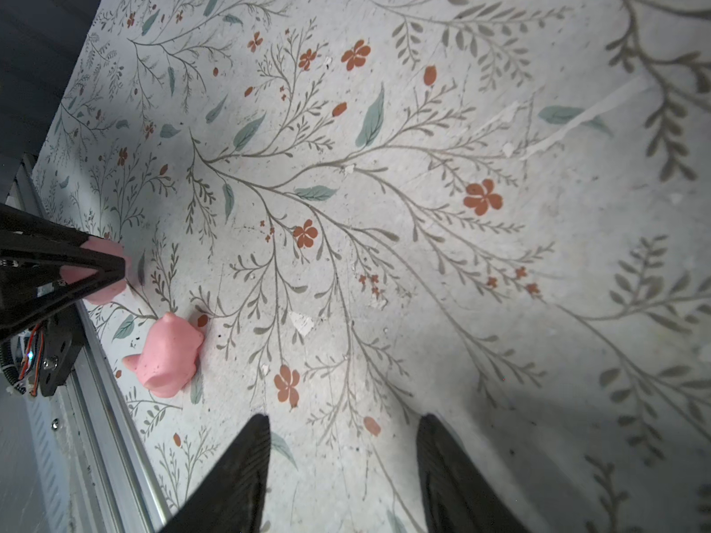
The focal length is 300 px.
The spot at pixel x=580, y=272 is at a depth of 4.1 in.
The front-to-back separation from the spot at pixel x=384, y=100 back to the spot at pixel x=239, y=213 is 1.5 in.
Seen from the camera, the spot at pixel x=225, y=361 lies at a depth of 7.0 in.
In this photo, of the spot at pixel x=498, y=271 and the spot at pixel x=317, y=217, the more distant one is the spot at pixel x=317, y=217.
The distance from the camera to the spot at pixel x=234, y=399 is 6.6 in.
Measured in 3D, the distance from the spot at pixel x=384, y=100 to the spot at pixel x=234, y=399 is 6.8 in.
